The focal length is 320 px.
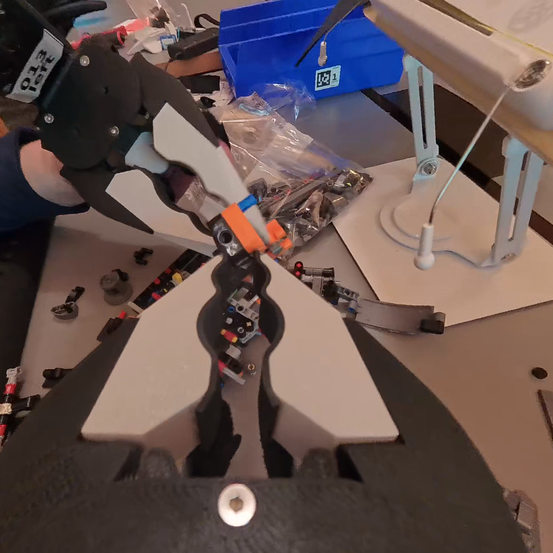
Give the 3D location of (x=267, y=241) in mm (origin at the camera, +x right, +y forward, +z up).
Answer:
(-7, 158, 18)

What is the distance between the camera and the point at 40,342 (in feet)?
0.88

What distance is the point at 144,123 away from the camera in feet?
0.60

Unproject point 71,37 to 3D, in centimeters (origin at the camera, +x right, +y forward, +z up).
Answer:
(-58.5, 84.0, 67.0)

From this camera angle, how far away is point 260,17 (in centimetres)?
60.8

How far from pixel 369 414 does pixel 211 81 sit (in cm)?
67.3

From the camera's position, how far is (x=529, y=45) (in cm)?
16.0

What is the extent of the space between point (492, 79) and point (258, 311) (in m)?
0.19

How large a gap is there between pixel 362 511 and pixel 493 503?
0.02 m

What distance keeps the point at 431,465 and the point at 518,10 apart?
0.21 metres

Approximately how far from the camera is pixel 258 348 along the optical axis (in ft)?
0.87

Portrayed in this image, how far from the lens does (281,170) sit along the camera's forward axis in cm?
38.6

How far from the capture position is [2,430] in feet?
0.68

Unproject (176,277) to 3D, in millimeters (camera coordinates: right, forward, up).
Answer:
(-87, 254, -1)

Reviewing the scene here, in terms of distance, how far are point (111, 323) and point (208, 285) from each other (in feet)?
0.71

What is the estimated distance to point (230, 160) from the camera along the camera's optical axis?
19.8cm

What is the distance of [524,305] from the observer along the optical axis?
0.28 m
